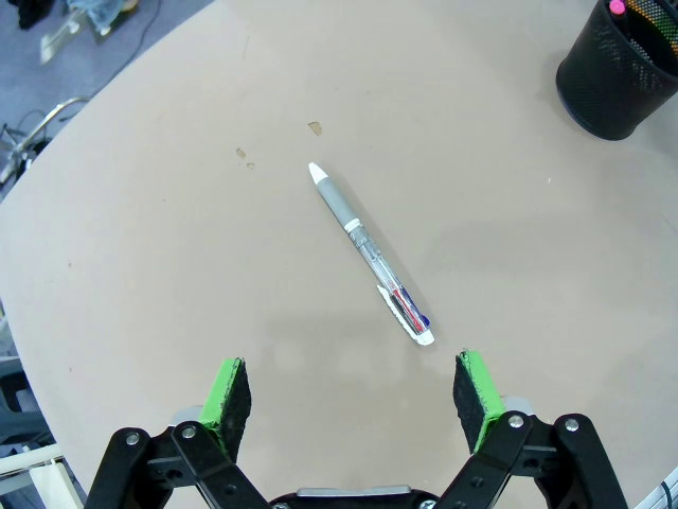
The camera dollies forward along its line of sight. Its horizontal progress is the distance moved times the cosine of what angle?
79°
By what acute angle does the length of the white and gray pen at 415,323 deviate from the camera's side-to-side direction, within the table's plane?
57°
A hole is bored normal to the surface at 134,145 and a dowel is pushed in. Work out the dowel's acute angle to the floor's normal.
0°
